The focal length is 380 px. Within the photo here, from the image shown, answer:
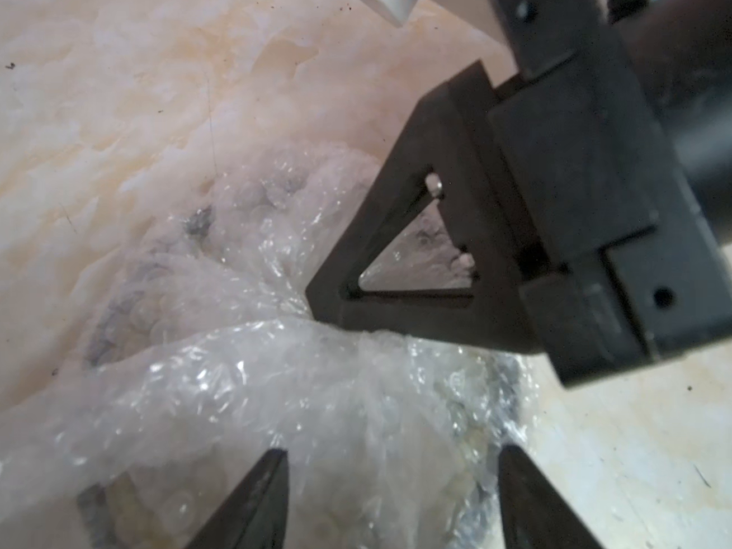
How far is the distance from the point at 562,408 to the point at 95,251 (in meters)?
0.207

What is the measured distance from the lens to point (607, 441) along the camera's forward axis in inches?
5.91

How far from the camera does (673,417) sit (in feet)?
0.509

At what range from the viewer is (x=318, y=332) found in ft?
0.407

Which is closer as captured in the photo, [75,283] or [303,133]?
[75,283]

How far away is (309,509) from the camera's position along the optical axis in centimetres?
11.6

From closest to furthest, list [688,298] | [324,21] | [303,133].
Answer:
[688,298], [303,133], [324,21]

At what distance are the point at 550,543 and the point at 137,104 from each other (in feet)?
0.786

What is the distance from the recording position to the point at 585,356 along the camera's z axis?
64mm

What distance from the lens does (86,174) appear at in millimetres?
182

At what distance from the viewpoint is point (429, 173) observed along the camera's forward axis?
0.096 meters

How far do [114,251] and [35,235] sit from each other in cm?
3.4

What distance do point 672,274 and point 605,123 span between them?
0.080 ft

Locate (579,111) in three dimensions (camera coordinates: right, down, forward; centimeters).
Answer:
(3.5, -2.5, 5.8)

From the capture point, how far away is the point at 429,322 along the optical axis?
105mm

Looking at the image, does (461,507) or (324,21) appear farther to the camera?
(324,21)

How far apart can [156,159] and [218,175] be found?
0.103 ft

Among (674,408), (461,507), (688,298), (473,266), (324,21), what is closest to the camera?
(688,298)

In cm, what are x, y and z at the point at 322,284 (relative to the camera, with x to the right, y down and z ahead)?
(-1.4, 0.3, 12.7)

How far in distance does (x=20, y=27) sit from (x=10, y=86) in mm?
45

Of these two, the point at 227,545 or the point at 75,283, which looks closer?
the point at 227,545

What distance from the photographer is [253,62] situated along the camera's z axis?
8.60 inches

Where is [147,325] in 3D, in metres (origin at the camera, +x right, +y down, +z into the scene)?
(-0.072, 0.015, 0.130)
